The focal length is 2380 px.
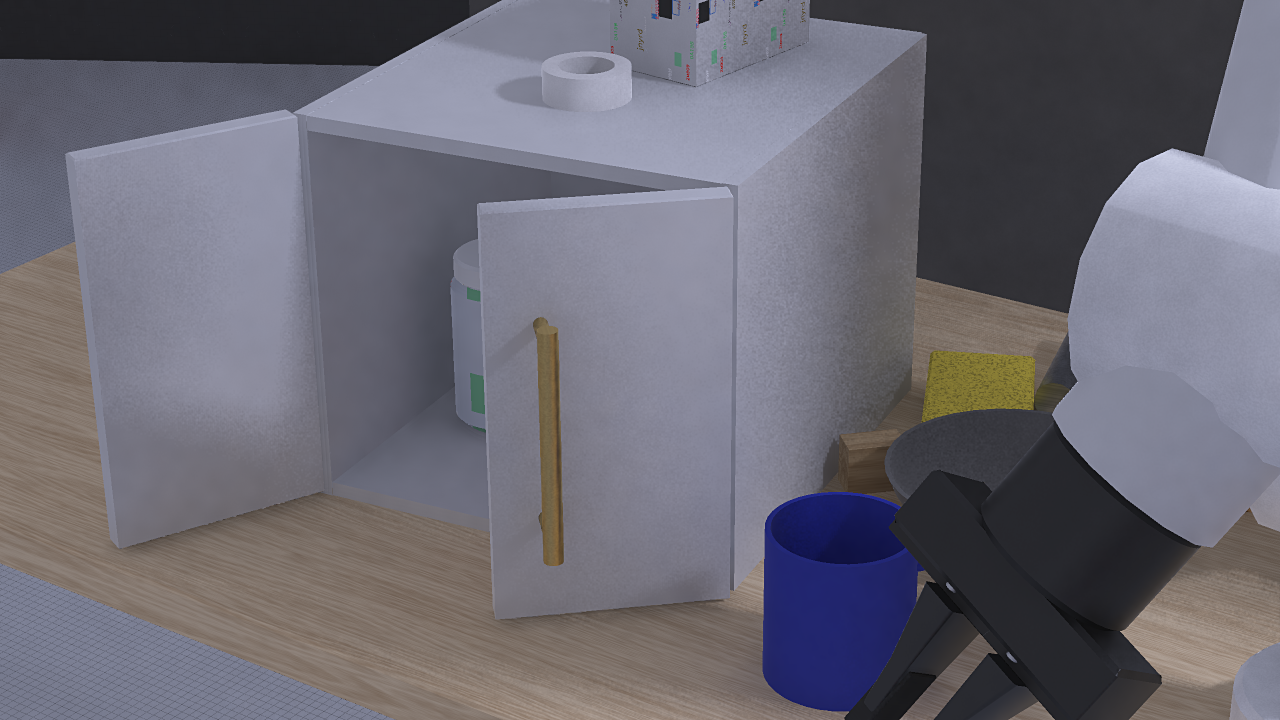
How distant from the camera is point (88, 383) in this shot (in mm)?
1569

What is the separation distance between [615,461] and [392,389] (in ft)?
0.828

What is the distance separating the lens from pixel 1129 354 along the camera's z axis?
2.529 feet

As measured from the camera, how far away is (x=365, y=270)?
1.412 meters

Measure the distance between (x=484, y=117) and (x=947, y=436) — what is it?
1.110ft

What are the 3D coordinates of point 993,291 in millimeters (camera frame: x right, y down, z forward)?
(290, -56, 1950)

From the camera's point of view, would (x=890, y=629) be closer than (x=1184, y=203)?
No

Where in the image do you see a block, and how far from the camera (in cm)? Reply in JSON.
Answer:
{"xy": [865, 461], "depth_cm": 141.2}

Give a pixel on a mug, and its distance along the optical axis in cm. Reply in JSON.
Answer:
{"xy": [830, 604], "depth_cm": 118.5}

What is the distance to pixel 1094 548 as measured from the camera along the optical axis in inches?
30.61

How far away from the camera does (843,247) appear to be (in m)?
1.382

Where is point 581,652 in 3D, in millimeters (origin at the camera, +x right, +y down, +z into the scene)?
(-31, 155, 1264)

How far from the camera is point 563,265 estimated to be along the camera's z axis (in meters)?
1.208

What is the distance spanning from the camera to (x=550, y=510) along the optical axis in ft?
4.023

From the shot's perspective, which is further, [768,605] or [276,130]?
[276,130]

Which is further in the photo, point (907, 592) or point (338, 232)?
point (338, 232)

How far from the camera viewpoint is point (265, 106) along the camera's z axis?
14.780 feet

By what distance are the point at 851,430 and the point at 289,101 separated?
10.566ft

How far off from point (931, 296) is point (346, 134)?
529 mm
